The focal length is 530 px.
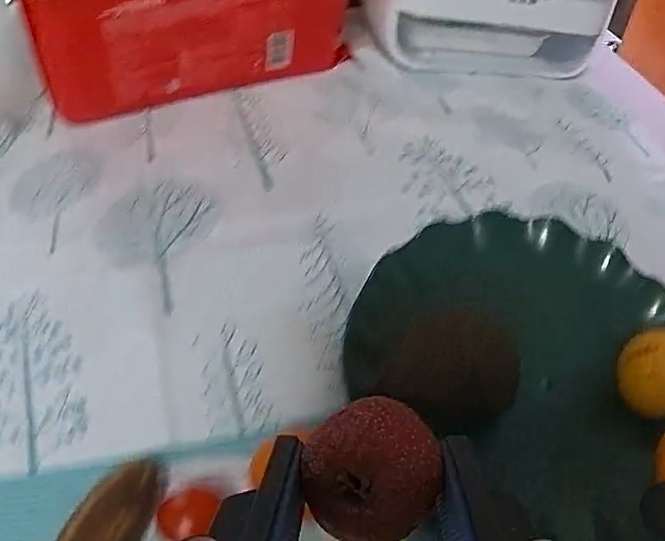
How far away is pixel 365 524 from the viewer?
0.322 feet

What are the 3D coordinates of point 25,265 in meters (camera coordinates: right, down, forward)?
(-0.223, -0.008, 0.335)

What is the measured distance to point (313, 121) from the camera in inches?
17.46

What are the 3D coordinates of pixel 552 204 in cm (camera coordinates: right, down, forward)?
(17.6, -5.6, 39.6)

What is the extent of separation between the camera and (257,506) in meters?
0.09

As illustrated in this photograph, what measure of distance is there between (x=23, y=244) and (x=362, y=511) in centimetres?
35.3

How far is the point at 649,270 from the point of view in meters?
0.36

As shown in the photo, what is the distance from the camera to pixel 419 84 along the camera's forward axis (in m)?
0.49

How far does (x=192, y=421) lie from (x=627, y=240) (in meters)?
0.35

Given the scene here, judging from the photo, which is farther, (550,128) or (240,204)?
(550,128)

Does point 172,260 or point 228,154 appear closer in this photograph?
point 172,260

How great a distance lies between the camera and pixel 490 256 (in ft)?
1.10

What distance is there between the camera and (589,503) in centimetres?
24.0

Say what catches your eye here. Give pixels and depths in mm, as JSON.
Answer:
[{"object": "table", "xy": [43, 289], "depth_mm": 323}, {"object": "dark red fruit", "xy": [371, 470], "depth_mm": 99}]

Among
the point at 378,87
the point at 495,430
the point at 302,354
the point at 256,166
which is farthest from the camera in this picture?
the point at 378,87

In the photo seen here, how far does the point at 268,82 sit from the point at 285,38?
1.97 inches

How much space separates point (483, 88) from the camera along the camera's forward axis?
0.50 m

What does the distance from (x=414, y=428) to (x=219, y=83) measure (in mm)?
426
